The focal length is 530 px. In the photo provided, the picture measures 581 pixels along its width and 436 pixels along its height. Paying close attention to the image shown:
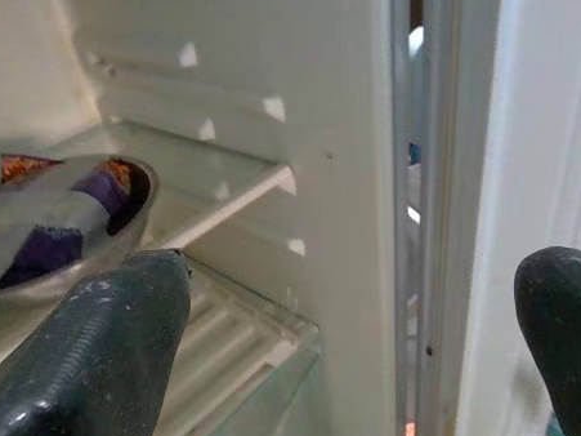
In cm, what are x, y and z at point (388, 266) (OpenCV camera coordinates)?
(7.5, 3.7, 40.3)

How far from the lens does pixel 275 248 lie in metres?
0.481

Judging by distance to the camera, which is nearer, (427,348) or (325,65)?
(325,65)

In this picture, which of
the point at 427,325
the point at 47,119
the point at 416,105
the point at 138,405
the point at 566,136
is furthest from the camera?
the point at 47,119

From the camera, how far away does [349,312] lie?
466mm

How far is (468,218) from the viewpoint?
0.342m

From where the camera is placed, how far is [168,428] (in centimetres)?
41.7

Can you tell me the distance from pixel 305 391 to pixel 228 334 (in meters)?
0.113

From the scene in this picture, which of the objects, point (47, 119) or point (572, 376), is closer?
point (572, 376)

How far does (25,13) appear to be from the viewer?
1.593 feet

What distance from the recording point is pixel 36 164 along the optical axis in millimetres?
396

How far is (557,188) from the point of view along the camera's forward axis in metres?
0.267

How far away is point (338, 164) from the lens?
1.240 feet

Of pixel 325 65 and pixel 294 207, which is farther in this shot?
pixel 294 207

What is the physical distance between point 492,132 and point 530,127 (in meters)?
0.030

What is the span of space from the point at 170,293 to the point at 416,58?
251 mm

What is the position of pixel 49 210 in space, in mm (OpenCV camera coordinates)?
(-148, -4, 334)

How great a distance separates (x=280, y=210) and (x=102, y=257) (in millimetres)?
175

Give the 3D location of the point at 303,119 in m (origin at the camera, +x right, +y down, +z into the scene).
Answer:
(0.009, -0.069, 0.376)

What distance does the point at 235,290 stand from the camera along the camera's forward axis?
534 mm

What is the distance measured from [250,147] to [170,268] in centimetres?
34.1

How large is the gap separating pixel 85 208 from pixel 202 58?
150 millimetres

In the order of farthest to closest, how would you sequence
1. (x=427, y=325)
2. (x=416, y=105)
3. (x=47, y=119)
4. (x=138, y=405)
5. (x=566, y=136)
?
(x=47, y=119) → (x=427, y=325) → (x=416, y=105) → (x=566, y=136) → (x=138, y=405)
